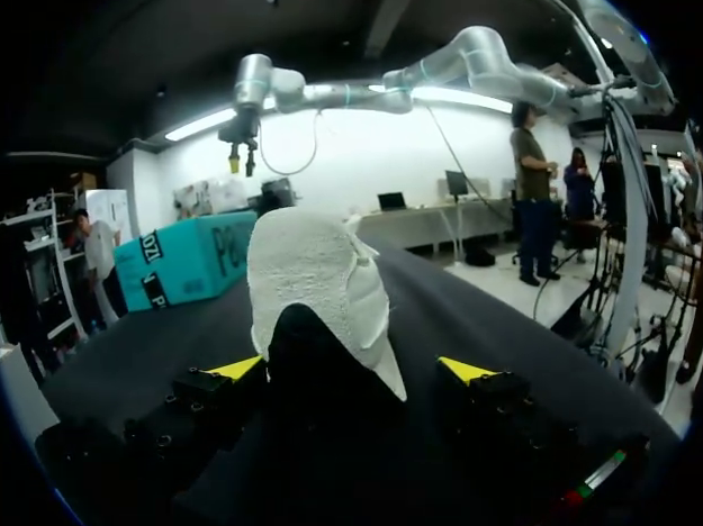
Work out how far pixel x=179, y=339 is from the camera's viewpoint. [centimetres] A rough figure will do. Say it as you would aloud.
Twenty-four centimetres
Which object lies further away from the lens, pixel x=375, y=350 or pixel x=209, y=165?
Pixel x=209, y=165
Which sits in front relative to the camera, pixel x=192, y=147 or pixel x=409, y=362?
Pixel x=409, y=362
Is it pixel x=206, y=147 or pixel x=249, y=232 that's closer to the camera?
Pixel x=249, y=232
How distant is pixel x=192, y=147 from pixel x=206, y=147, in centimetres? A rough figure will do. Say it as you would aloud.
Twenty-six centimetres
